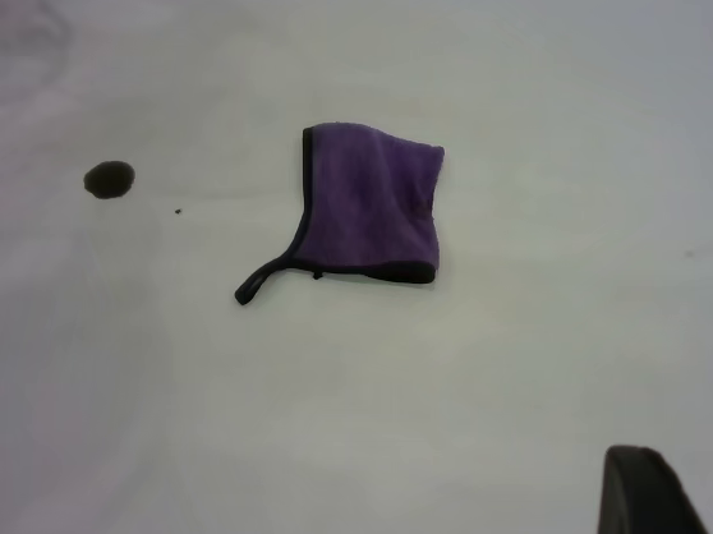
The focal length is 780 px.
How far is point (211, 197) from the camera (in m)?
0.58
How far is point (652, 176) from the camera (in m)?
0.60
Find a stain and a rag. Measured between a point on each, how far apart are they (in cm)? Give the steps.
Stain: at (109, 180), depth ≈ 58.5 cm
Rag: at (372, 205), depth ≈ 56.9 cm
Difference across the image ≈ 19.8 cm
Depth difference = 58.5 − 56.9 = 1.6 cm
Straight-line distance = √(difference across the image² + depth difference²) = √(19.8² + 1.6²) = 19.9 cm
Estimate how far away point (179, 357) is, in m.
0.51
